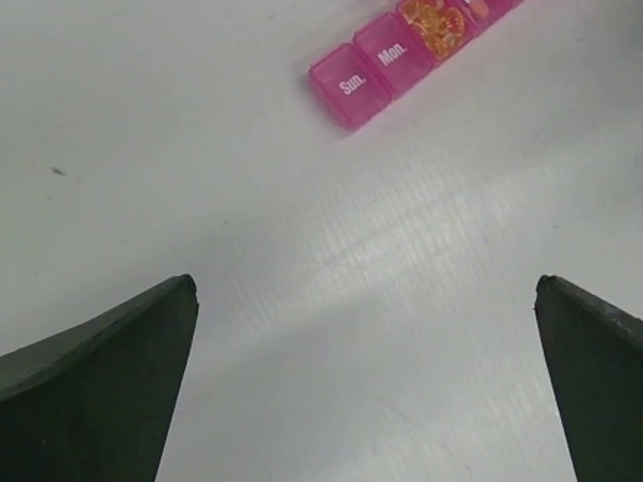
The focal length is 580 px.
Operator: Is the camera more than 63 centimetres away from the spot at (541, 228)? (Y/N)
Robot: N
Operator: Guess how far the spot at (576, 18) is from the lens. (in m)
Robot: ~0.316 metres
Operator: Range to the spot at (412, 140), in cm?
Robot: ~30.5 centimetres
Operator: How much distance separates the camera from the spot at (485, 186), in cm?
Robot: ~30.6 centimetres
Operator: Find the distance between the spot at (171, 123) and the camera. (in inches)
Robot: ~11.8 inches
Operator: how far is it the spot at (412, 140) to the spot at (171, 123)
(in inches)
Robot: ~5.0 inches
